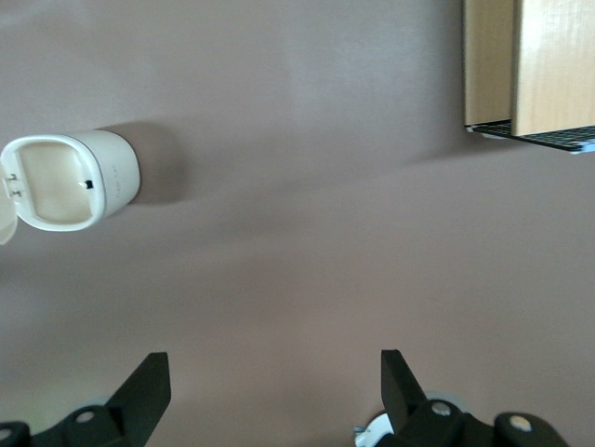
Report the depth value at pixel (218, 85). Report lengths in m. Answer: 0.546 meters.
i need the depth for pixel (24, 364)
Report lengths in m. Answer: 0.747 meters.
what is the distance from camera to pixel (18, 262) minus the distance to pixel (280, 151)
Report lengths in m. Answer: 0.092 meters.
the camera and pixel (140, 166) more than 1.3 meters apart? (yes/no) Answer: No.
What is the distance between the camera and pixel (250, 258) (m)? Answer: 0.640 meters.
0.8 meters: is pixel (414, 132) farther than that from the camera? (yes/no) Answer: No.
